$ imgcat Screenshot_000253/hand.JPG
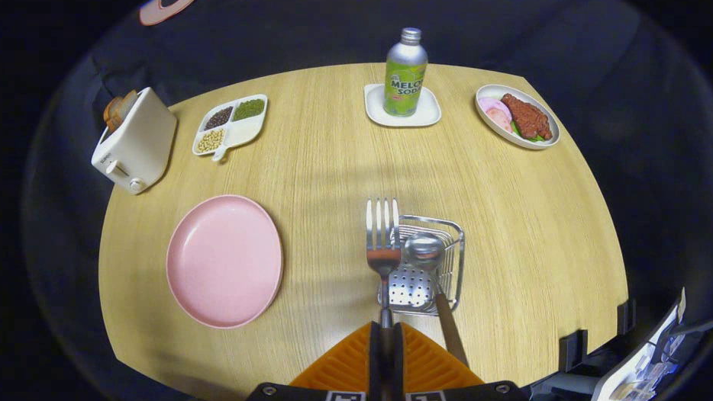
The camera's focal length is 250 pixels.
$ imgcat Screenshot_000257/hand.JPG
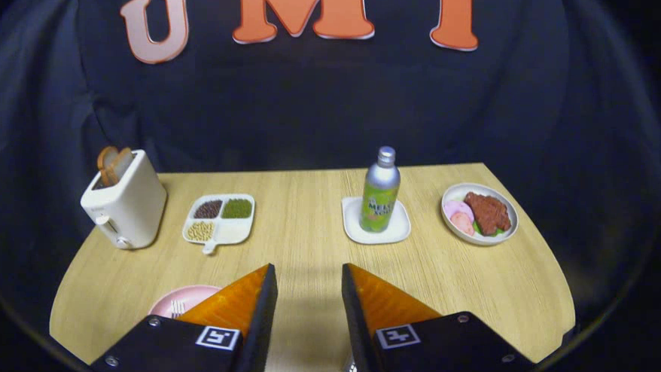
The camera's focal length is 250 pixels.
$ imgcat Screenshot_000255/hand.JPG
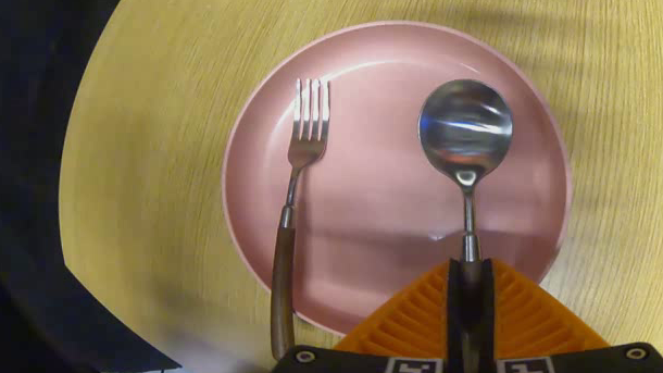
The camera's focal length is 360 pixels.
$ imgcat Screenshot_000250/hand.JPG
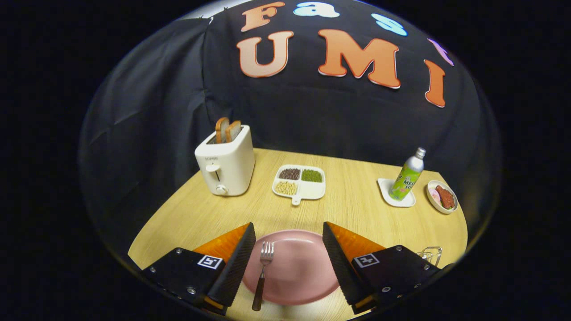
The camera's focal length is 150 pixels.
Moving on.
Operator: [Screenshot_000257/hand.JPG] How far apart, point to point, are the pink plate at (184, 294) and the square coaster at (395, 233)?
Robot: 16.3 inches.
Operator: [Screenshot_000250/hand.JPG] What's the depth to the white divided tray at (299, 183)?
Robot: 17.6 inches.
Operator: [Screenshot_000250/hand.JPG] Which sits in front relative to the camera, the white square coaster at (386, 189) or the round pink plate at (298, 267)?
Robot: The round pink plate.
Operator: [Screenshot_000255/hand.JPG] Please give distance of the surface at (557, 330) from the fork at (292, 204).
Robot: 6.3 inches.
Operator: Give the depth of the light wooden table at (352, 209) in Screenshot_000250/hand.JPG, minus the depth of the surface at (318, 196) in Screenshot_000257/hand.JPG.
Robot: -9.4 inches.
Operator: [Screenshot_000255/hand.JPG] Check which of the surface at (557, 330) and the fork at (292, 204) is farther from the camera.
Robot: The fork at (292, 204).
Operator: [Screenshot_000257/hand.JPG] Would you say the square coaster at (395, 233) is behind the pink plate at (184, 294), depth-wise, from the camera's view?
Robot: Yes.
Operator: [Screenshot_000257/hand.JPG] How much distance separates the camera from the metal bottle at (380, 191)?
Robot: 15.7 inches.
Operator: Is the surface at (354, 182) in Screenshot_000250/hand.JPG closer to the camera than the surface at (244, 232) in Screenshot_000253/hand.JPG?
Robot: No.
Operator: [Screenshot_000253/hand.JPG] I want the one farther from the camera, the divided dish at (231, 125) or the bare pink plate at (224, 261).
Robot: The divided dish.
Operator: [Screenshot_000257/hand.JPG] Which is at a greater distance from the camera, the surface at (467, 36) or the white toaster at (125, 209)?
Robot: The surface at (467, 36).
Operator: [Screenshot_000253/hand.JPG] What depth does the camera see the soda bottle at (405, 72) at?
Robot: 12.4 inches.
